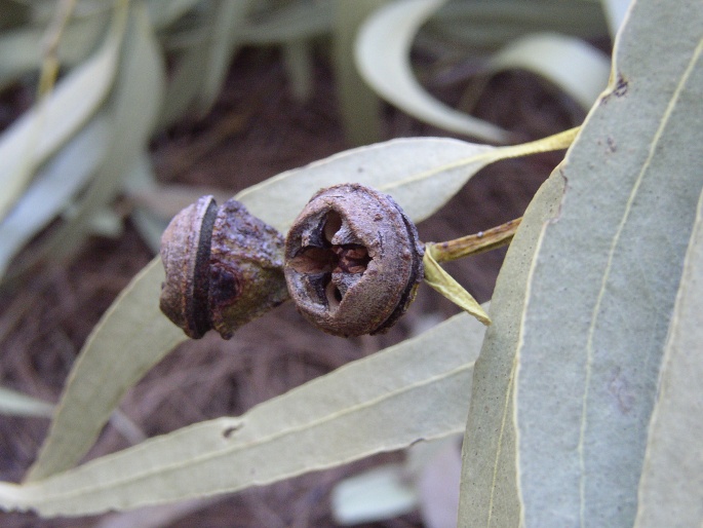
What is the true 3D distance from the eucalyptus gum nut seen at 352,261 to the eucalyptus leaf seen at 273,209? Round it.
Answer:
4 centimetres
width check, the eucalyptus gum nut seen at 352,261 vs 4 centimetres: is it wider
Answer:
Nope
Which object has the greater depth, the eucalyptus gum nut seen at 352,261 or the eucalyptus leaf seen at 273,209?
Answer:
The eucalyptus leaf
